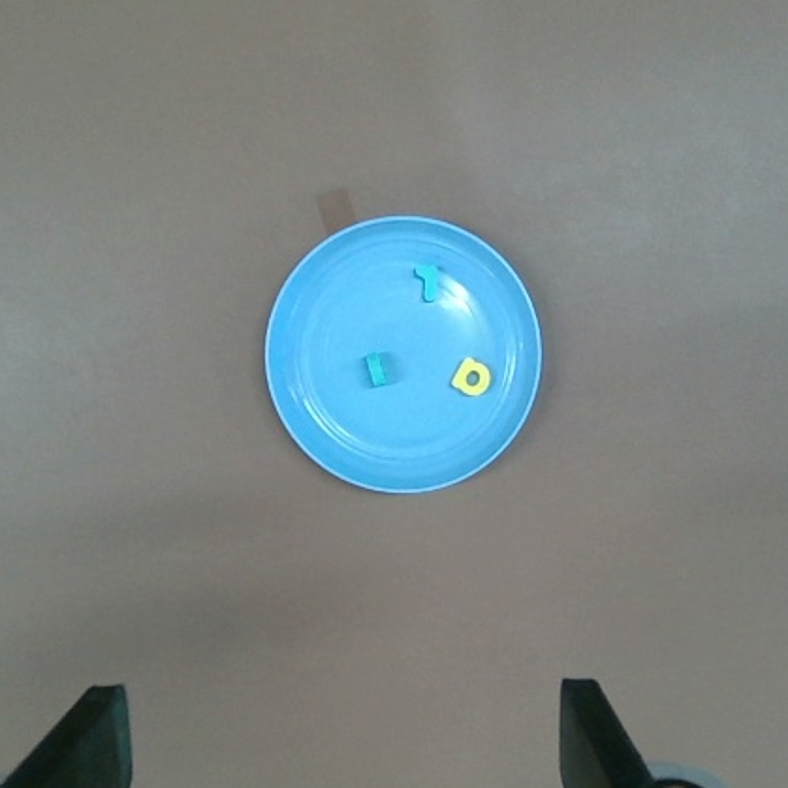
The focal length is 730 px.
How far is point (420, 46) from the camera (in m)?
0.518
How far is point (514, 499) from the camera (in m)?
0.557
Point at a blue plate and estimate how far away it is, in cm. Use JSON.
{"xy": [333, 407], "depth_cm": 54.5}
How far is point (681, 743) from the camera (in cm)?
57.8
